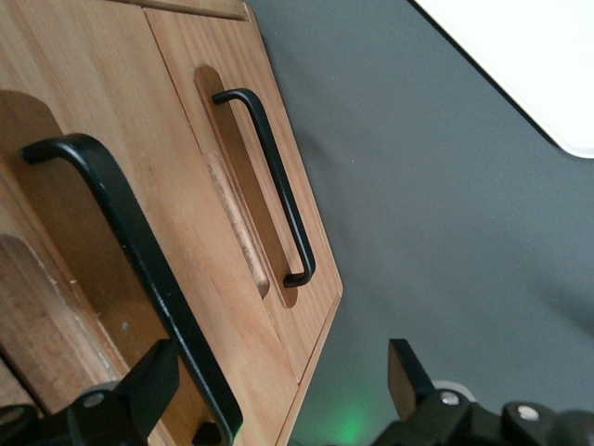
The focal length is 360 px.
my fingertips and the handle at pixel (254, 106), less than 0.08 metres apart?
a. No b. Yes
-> a
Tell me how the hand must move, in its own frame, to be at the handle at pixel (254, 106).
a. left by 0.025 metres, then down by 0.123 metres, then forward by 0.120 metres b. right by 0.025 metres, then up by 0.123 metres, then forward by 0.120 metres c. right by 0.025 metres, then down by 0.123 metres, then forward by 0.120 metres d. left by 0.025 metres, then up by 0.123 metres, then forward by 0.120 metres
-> d
